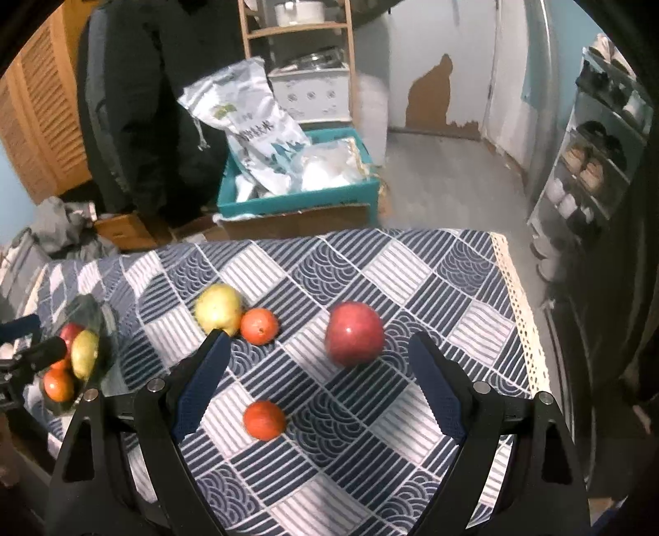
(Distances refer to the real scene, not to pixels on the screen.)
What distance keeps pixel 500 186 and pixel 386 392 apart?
4.286ft

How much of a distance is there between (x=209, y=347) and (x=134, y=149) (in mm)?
622

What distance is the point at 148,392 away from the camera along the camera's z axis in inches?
2.49

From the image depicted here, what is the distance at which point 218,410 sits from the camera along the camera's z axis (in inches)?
10.02

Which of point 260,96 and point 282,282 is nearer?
point 282,282

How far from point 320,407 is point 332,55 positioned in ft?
2.888

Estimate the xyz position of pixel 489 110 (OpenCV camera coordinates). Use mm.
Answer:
(1120, -1021, 1146)

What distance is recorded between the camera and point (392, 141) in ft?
4.416

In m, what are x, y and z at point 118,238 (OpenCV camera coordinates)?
(-0.864, -0.124, 0.845)

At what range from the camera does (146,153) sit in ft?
1.584

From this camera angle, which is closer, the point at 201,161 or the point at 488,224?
the point at 201,161

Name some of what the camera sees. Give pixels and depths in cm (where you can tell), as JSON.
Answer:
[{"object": "yellow-green pear", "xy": [218, 308], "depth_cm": 27.4}, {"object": "glass bowl", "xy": [93, 318]}, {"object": "red apple", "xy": [354, 333], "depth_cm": 24.1}, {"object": "teal box", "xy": [297, 198], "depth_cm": 50.2}, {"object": "orange", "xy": [260, 326], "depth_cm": 28.2}, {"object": "patterned tablecloth", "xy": [371, 437], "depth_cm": 22.6}]

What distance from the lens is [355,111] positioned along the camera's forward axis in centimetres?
62.9

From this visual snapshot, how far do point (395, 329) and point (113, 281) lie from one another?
1.645 feet

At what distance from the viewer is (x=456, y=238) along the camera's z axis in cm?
34.7

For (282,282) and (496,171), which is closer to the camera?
(282,282)

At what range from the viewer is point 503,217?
90.9cm

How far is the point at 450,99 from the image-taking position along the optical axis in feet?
3.837
